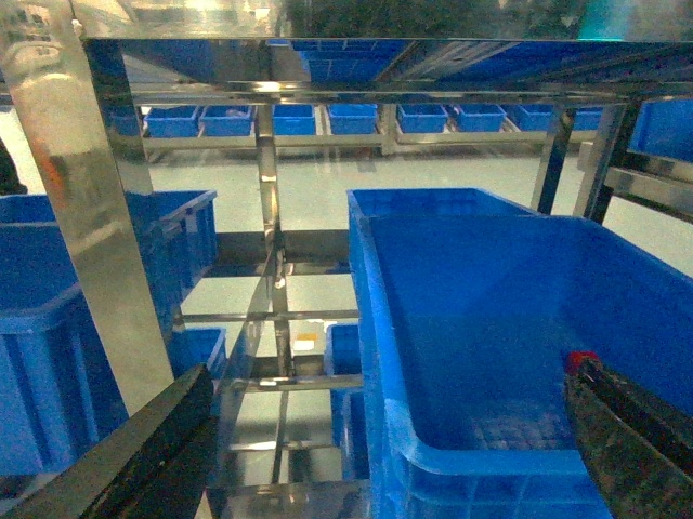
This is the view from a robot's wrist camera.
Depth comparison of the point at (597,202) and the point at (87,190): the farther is the point at (597,202).
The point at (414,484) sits 22.5 cm from the camera.
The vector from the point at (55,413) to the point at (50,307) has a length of 9.7 cm.
